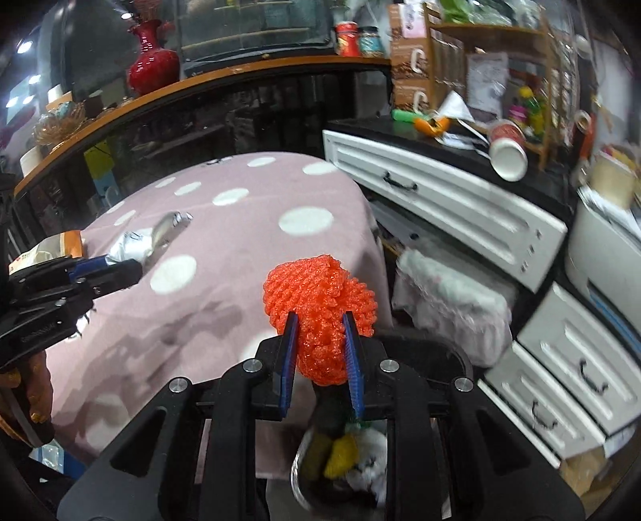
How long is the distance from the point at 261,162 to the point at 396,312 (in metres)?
0.59

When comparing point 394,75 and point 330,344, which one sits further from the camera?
point 394,75

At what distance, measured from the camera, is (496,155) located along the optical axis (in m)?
0.30

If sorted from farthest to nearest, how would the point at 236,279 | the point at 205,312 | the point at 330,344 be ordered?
1. the point at 236,279
2. the point at 205,312
3. the point at 330,344

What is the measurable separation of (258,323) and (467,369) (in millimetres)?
297

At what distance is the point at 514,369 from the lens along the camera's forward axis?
404mm

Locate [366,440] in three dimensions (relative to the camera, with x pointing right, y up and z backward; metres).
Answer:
(0.088, -0.357, -0.388)

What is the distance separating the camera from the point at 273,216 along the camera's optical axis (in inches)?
13.43

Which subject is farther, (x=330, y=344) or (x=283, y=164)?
(x=283, y=164)

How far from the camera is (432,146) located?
460mm

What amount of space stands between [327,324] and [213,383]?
6.1 cm

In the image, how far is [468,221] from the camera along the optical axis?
438mm

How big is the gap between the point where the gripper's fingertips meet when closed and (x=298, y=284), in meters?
0.03

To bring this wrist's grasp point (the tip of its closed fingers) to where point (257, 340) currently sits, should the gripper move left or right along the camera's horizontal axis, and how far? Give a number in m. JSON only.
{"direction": "left", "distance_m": 0.054}

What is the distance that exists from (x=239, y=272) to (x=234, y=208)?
0.559ft

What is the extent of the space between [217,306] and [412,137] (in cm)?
55.6

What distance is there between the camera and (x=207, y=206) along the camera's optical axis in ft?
1.34

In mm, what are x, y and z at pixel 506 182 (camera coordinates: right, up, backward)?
(324, 136, -329)

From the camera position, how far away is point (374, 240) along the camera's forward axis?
307 millimetres

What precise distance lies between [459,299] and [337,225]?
37.5cm

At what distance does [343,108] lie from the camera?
1174mm

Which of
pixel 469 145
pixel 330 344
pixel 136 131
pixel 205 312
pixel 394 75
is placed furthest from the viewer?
pixel 136 131

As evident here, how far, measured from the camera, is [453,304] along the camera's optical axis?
51.6cm

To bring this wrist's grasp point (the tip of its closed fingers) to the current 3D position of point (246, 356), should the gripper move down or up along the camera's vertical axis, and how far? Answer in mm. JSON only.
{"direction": "down", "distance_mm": 39}

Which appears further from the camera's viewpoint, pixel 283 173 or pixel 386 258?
pixel 386 258

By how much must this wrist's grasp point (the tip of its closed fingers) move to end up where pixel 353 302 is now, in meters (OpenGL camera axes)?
(0.015, 0.014, 0.000)

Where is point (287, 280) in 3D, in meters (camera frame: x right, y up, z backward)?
(-0.021, -0.012, -0.144)
